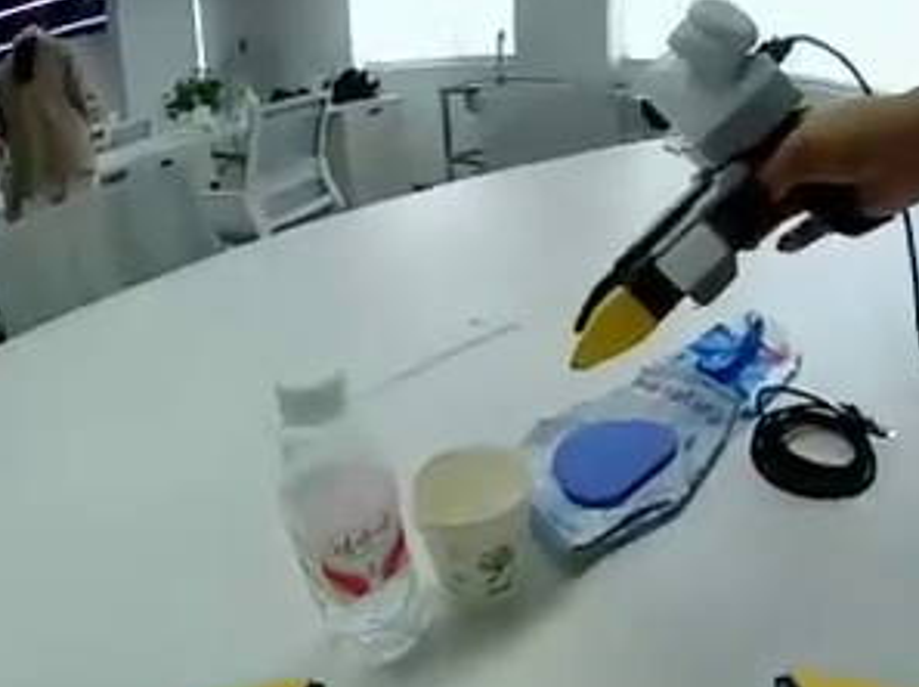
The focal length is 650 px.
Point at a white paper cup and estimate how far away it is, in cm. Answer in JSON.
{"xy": [471, 521], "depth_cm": 33.8}
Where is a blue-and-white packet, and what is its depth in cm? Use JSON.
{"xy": [635, 453], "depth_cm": 49.3}
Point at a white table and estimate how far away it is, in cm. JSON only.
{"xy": [165, 440], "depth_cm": 53.6}
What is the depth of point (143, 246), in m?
1.003
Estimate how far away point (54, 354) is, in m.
0.713
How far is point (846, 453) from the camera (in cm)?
50.1
